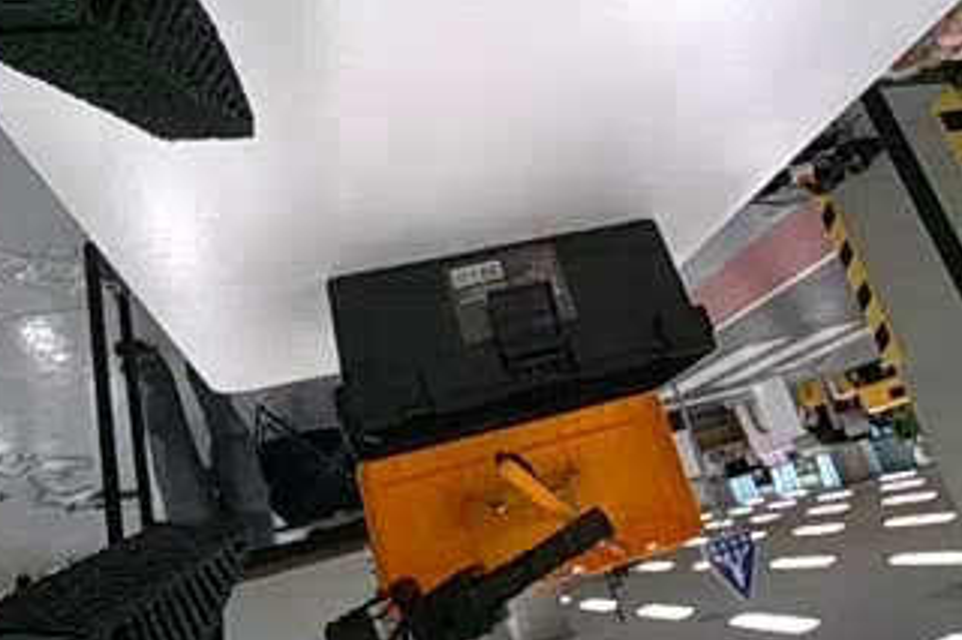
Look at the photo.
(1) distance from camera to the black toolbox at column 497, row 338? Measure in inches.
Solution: approximately 23.0 inches
